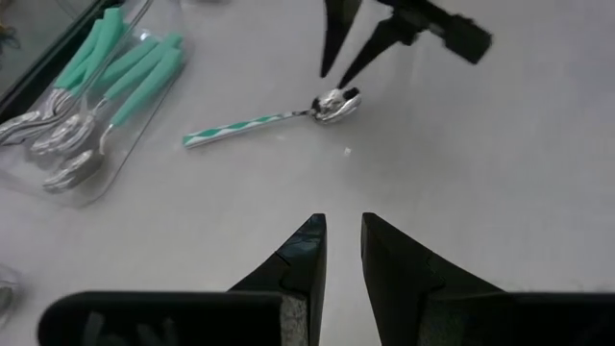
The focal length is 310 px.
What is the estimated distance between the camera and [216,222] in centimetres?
27.3

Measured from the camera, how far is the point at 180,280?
0.827ft

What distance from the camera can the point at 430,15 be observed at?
21.7 cm

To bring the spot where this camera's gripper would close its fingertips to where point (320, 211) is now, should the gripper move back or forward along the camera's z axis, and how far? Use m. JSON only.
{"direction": "forward", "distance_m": 0.160}

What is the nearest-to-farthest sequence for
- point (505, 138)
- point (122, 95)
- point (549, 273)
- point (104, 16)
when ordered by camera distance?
point (549, 273), point (505, 138), point (122, 95), point (104, 16)

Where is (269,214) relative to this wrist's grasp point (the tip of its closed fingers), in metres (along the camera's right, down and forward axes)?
(-0.046, 0.015, 0.163)

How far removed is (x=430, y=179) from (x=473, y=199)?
0.039m

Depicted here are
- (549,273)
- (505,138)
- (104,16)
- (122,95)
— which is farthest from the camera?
(104,16)

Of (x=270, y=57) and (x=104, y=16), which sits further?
(x=104, y=16)

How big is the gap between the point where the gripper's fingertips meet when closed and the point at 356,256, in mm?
150

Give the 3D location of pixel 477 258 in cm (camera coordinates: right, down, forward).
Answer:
(13.1, 6.4, 24.2)

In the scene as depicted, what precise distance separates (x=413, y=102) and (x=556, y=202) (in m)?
0.151

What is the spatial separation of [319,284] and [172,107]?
1.041 ft

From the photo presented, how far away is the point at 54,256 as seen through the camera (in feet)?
0.884

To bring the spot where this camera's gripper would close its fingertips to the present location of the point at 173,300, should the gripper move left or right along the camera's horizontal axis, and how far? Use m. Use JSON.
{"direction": "left", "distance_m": 0.026}

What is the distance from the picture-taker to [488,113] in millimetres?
302

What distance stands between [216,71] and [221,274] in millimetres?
229

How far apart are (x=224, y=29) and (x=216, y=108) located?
0.127 metres

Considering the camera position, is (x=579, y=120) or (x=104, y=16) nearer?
(x=579, y=120)

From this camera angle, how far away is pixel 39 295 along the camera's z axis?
10.03 inches

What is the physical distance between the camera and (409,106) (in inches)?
12.32

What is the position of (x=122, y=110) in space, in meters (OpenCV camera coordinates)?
(-0.194, -0.068, 0.319)

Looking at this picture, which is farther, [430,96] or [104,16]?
[104,16]

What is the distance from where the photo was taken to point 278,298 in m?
0.035

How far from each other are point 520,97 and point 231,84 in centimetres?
30.1

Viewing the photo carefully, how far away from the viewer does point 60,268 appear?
26.4 centimetres

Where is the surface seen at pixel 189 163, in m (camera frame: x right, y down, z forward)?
(-0.117, -0.012, 0.303)
